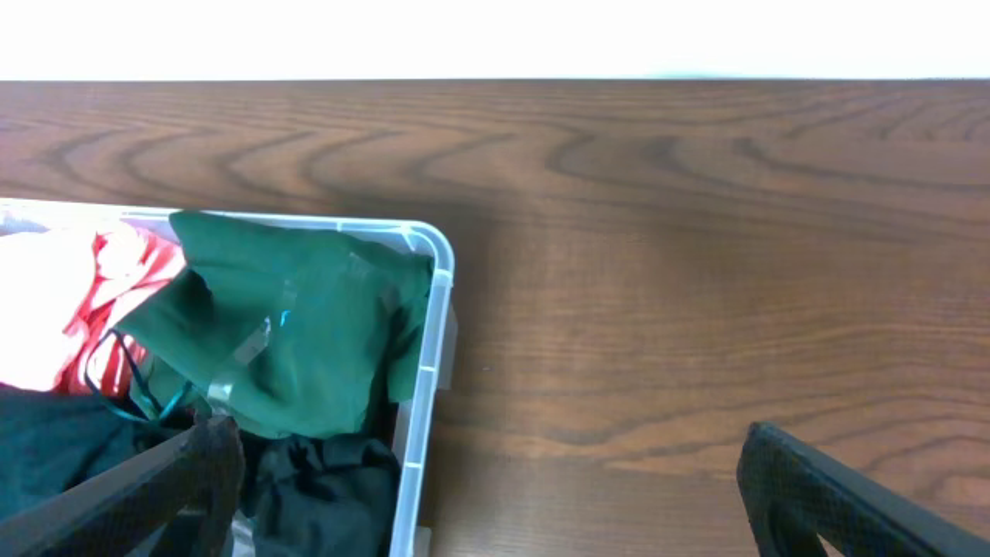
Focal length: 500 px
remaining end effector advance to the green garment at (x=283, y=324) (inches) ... 7
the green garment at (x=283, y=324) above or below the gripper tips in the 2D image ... above
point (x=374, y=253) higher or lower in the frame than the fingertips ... higher
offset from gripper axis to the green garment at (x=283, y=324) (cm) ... 12 to the left, 8 down
